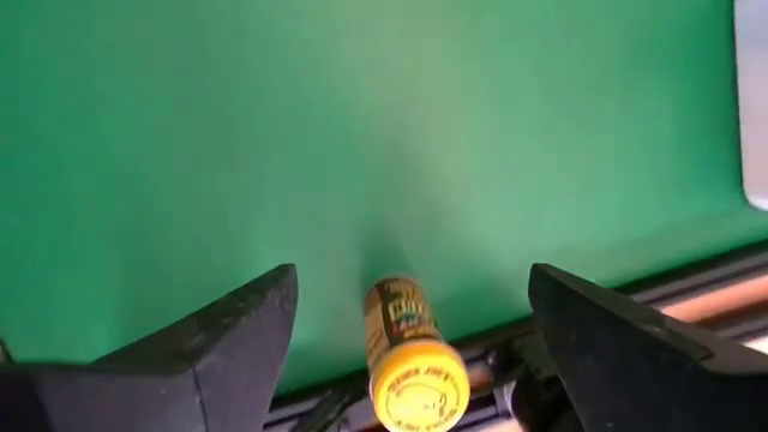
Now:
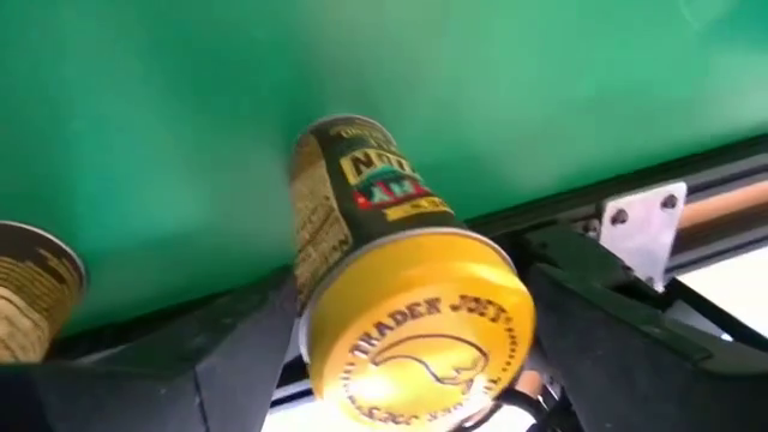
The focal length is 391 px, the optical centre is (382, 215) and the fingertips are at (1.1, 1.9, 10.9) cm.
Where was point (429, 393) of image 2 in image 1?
[422, 413]
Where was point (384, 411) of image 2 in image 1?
[405, 423]
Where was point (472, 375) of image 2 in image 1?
[441, 405]
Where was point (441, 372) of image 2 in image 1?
[426, 403]
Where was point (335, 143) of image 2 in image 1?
[386, 294]
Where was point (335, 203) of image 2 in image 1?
[384, 329]
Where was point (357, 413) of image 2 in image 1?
[392, 423]
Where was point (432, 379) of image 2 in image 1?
[422, 406]
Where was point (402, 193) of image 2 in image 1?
[412, 324]
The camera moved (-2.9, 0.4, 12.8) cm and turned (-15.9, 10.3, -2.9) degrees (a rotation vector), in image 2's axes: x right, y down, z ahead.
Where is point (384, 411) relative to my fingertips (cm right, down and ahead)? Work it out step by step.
Same point in image 1: (405, 423)
Lens distortion: small
Without the rotation = (405, 423) rotated by (15.9, -10.3, 2.9) degrees = (328, 299)
Shift in y = 299 - 411 = -112 px
Pixels from centre = 299 - 215 = 84 px
Depth = (focal length * move down - pixels from centre * move ahead) / shift = (391 * 0.4 - 84 * 12.8) / (-112) = (156.4 - 1075.2) / (-112) = -918.8 / (-112) = 8.2 cm
Right of the camera = (x - centre x) * depth / focal length = (384 - 382) * 8.2 / 391 = 0.0 cm
Down from the camera = (y - centre y) * depth / focal length = (411 - 215) * 8.2 / 391 = 4.1 cm
Offset = (right, down, depth) - fingertips = (0.0, 4.1, 8.2) - (1.1, 1.9, 10.9) = (-1.1, 2.2, -2.7) cm
Between the fingers? maybe
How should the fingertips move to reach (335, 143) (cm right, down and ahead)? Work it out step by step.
Same point in image 1: (386, 294)
Lens distortion: small
Without the rotation = (386, 294) rotated by (15.9, -10.3, 2.9) degrees = (314, 183)
Shift in y = 183 - 143 = 40 px
Pixels from centre = 183 - 215 = -32 px
Depth = (focal length * move down - pixels from centre * move ahead) / shift = (391 * 0.4 - (-32) * 12.8) / 40 = (156.4 - (-409.6)) / 40 = 566 / 40 = 14.2 cm
Right of the camera = (x - centre x) * depth / focal length = (335 - 382) * 14.2 / 391 = -1.7 cm
Down from the camera = (y - centre y) * depth / focal length = (143 - 215) * 14.2 / 391 = -2.6 cm
Offset = (right, down, depth) - fingertips = (-1.7, -2.6, 14.2) - (1.1, 1.9, 10.9) = (-2.8, -4.5, 3.3) cm
Between the fingers? no
